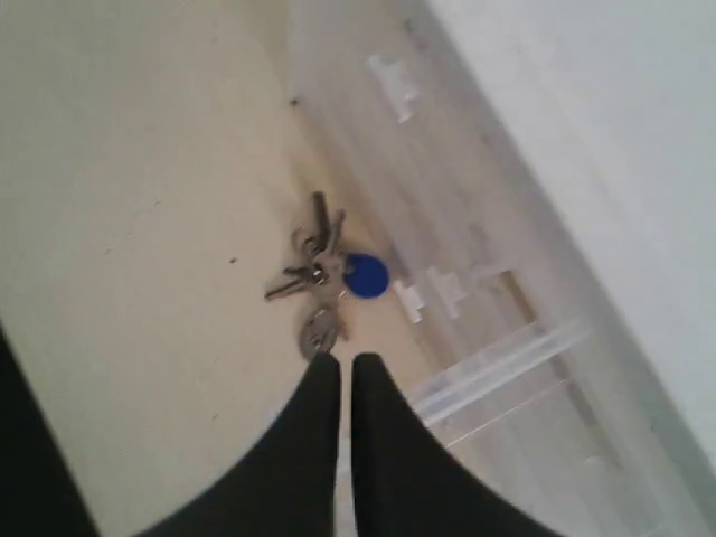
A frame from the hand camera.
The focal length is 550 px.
* **the point at (398, 267) depth from viewpoint:** 39 cm
* **the point at (66, 416)/the point at (520, 57) closer to camera:** the point at (520, 57)
* **farther from viewpoint the point at (126, 451) vs the point at (338, 46):** the point at (126, 451)
